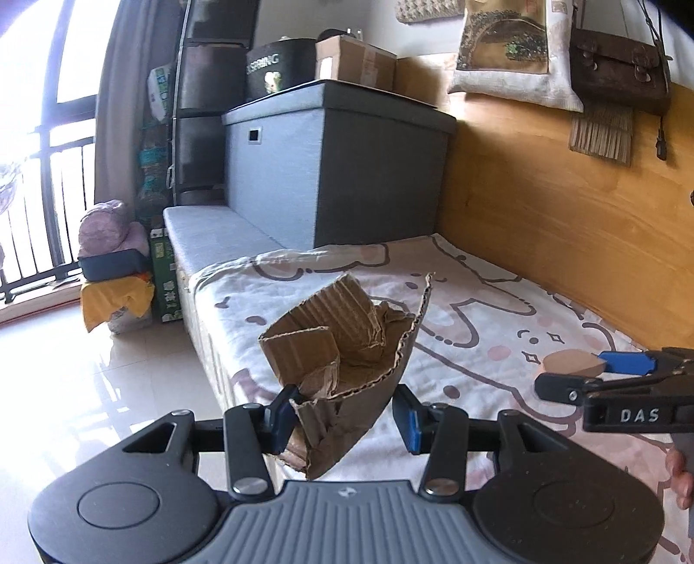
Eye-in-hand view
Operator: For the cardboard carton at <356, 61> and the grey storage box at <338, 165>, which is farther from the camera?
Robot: the cardboard carton
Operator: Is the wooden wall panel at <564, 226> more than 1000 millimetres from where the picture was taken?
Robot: no
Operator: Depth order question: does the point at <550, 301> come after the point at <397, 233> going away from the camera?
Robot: no
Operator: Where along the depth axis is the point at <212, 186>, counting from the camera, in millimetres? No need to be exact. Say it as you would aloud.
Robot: one thousand one hundred nineteen millimetres
